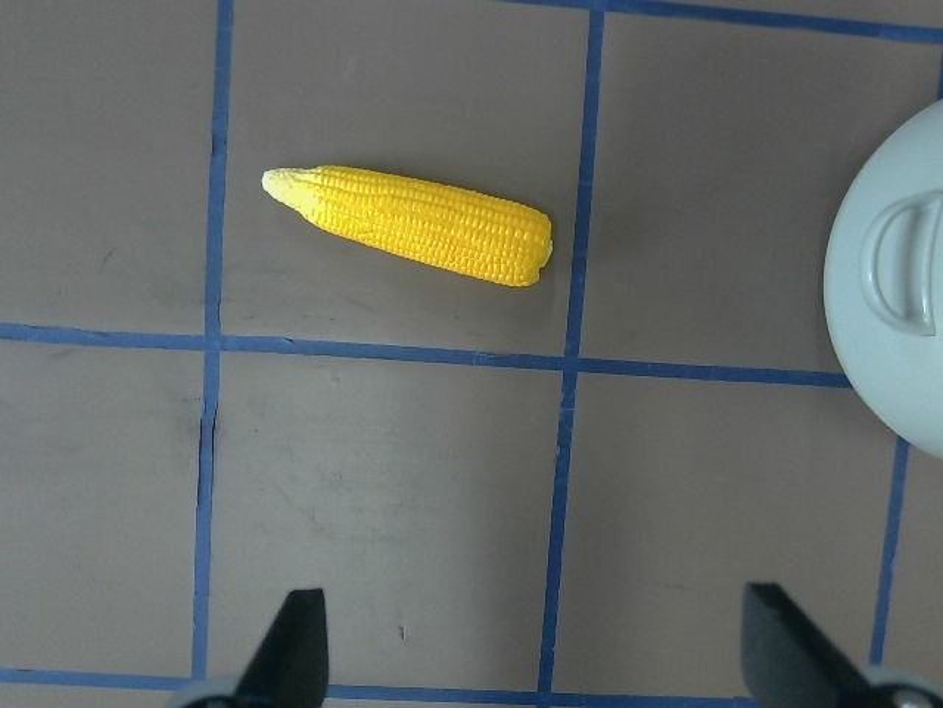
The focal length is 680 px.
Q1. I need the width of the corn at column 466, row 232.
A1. Close to 4.7 centimetres.

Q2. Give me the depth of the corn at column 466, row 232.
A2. About 40.7 centimetres.

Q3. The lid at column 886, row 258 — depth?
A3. 36.6 centimetres, roughly.

